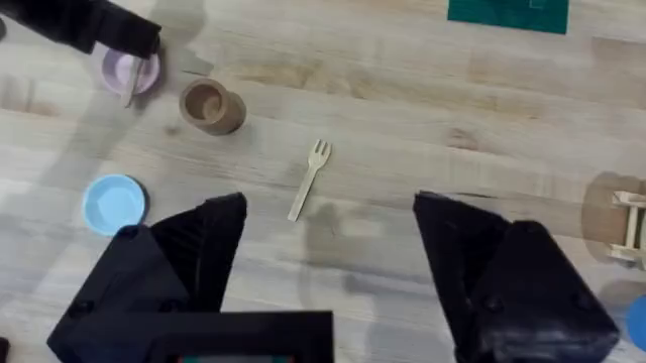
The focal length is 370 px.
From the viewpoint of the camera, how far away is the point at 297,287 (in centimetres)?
46.7

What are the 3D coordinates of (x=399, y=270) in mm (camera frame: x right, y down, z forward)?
(91, 120, 467)

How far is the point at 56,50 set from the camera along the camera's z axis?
19.82 inches

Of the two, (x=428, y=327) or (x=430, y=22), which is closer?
(x=428, y=327)

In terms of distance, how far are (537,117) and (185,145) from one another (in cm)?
46.6

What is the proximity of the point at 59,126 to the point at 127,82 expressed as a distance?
0.375 ft

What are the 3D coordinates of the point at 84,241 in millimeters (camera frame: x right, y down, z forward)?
(-314, 85, 477)

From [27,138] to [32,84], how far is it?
75 millimetres

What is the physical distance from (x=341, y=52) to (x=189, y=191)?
0.273 m

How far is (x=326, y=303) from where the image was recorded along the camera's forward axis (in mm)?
465

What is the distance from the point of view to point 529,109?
0.488 meters

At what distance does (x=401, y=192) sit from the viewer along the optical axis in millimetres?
478

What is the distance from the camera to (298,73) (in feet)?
1.629

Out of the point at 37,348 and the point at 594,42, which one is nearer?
the point at 37,348

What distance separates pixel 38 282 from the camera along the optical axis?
47.2cm

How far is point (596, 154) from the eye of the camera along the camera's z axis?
481mm

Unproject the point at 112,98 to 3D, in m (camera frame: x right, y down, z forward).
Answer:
(-0.289, -0.105, 0.496)

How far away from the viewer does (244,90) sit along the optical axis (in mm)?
495

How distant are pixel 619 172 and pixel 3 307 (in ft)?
2.654

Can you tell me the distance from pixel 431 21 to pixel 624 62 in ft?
0.862
